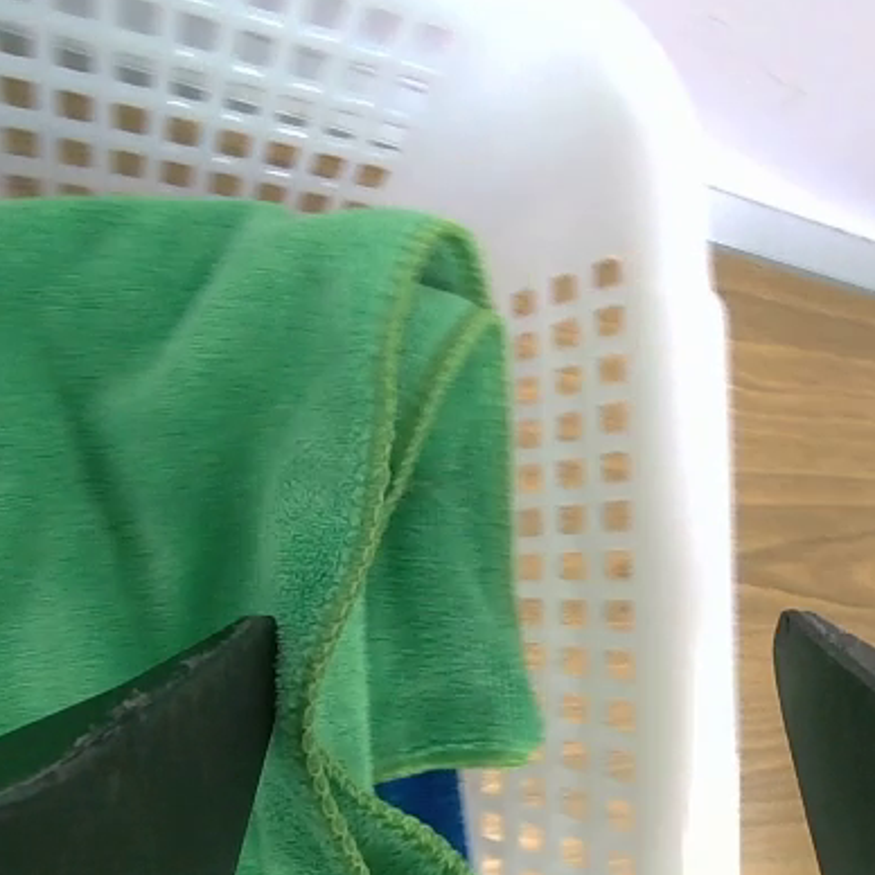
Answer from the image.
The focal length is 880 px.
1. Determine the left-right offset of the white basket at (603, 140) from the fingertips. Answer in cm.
1.8 cm right
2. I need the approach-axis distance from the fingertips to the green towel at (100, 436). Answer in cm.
approx. 3.4 cm
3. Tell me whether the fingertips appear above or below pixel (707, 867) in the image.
above
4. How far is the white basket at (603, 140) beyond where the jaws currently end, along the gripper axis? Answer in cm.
approx. 9.2 cm
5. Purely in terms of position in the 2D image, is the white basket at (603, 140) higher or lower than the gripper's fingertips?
higher
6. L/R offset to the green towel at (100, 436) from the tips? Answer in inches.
3.0 in left
